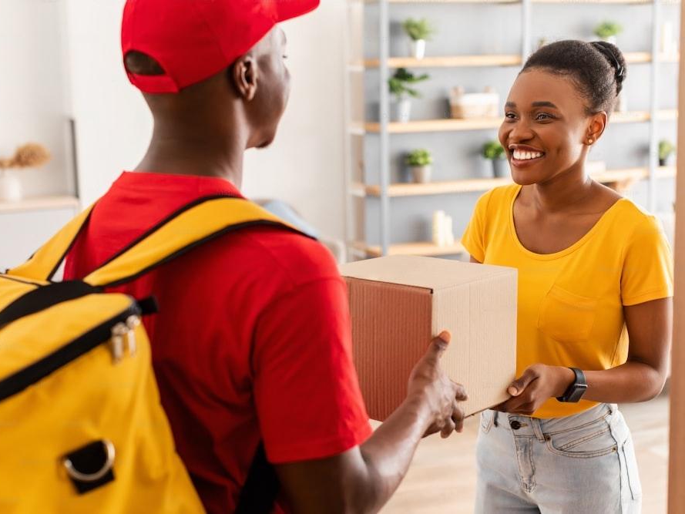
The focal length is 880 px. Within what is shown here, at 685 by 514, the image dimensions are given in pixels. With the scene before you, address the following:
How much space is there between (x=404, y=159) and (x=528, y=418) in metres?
3.82

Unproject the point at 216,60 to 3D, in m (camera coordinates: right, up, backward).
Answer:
(-0.12, 0.19, -0.87)

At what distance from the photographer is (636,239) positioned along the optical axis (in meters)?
1.43

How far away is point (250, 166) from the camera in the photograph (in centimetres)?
510

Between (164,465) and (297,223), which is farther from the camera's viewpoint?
(297,223)

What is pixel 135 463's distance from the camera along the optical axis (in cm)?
77

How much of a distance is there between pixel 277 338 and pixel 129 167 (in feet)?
13.5

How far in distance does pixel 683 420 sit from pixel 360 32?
14.3ft

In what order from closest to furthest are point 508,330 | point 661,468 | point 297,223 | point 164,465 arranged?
point 164,465, point 508,330, point 661,468, point 297,223

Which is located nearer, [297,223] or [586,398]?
[586,398]

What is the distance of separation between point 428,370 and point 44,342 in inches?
19.7

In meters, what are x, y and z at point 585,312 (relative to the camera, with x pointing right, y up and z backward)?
(0.40, -0.09, -1.46)

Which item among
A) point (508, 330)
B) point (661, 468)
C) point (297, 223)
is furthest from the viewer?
point (297, 223)

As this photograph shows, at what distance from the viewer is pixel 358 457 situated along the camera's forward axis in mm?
845

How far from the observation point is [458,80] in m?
5.30

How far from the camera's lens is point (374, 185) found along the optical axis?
16.7 feet

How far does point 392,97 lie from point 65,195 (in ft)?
6.23

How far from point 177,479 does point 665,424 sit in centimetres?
359

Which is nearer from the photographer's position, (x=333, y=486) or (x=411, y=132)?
(x=333, y=486)

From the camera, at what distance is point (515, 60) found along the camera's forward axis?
16.8ft

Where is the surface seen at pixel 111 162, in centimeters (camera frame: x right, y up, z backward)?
(-123, 50, -470)

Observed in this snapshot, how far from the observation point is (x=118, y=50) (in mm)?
4626

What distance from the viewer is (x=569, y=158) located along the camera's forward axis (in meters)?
1.52
